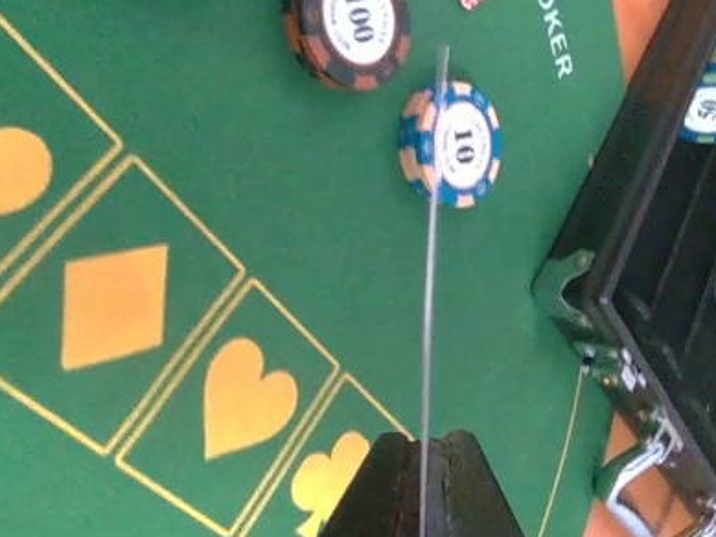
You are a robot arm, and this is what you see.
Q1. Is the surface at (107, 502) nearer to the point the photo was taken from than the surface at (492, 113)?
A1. Yes

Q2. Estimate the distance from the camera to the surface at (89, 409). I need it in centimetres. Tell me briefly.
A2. Approximately 17cm.

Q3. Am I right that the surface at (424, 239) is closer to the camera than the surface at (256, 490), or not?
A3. No

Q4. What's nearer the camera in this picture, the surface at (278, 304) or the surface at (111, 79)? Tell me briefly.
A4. The surface at (111, 79), I think.

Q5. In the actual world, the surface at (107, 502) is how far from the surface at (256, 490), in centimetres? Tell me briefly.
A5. Approximately 4cm.

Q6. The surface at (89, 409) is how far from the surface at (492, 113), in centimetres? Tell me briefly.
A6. Around 15cm, point to point.

